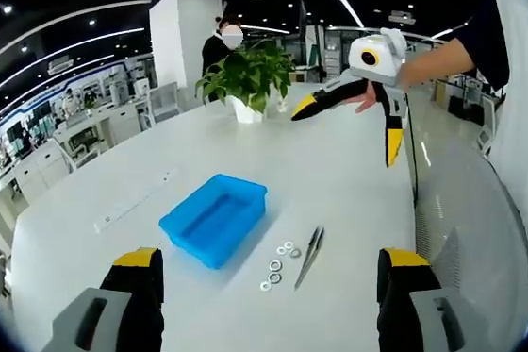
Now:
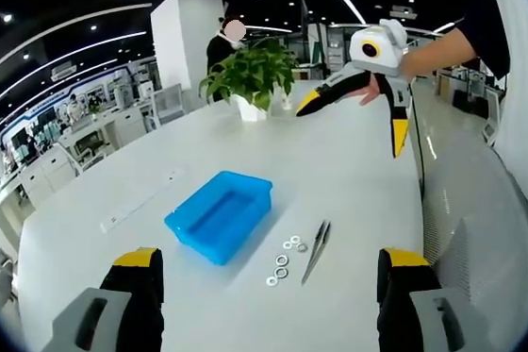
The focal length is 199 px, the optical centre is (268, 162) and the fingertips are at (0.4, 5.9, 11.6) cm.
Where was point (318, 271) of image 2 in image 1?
[312, 276]
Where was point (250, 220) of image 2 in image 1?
[244, 224]
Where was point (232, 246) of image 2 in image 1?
[226, 250]
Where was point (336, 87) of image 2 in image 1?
[332, 93]
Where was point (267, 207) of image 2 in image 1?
[261, 211]
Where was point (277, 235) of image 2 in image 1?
[271, 240]
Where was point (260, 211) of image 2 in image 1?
[255, 216]
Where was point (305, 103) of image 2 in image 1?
[301, 107]
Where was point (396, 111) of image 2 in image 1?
[391, 121]
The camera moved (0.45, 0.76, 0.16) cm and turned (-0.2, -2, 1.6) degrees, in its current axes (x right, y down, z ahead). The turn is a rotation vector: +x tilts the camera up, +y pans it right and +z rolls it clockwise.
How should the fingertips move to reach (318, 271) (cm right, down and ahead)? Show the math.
Match in image 1: (312, 276)
Lens distortion: too large to triangulate
Depth: about 23.9 cm
Right of the camera: about 6.9 cm
Down from the camera: about 14.9 cm
Offset = (right, down, depth) - fingertips = (6.9, 14.9, 23.9) - (0.4, 5.9, 11.6) = (6.5, 9.0, 12.3) cm
Would closing now pinch that exact spot? no
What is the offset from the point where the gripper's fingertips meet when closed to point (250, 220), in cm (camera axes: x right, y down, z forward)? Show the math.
Match in image 1: (244, 224)
Lens distortion: small
Corrected for the turn = (244, 224) rotated by (0.2, 2, -1.6) degrees = (253, 224)
Parallax in y = 224 - 220 = 4 px, too small to triangulate
Depth: about 31.0 cm
Right of the camera: about -3.0 cm
Down from the camera: about 9.3 cm
Offset = (right, down, depth) - fingertips = (-3.0, 9.3, 31.0) - (0.4, 5.9, 11.6) = (-3.4, 3.4, 19.4) cm
Would closing now pinch that exact spot? no
